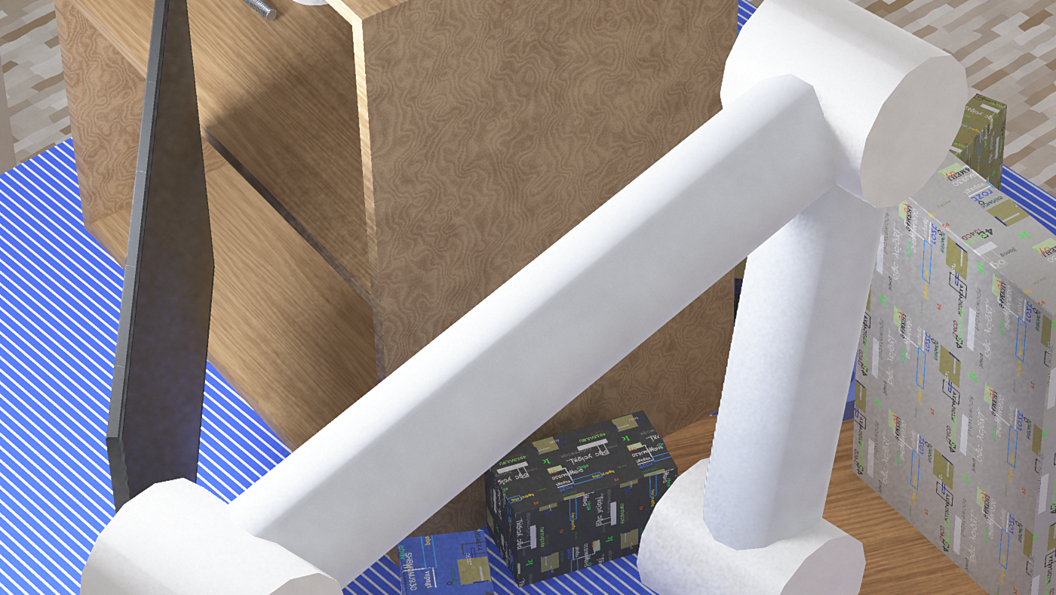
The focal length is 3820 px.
Seen from the camera, of the surface at (251, 265) and the surface at (161, 23) the further one is the surface at (251, 265).
The range from the camera to the box near (576, 497) is 274cm.
From the lens, the surface at (931, 390) is about 272cm away.
The z-distance from the camera to the surface at (520, 55) is 257cm.
The surface at (876, 490) is at a depth of 284cm.
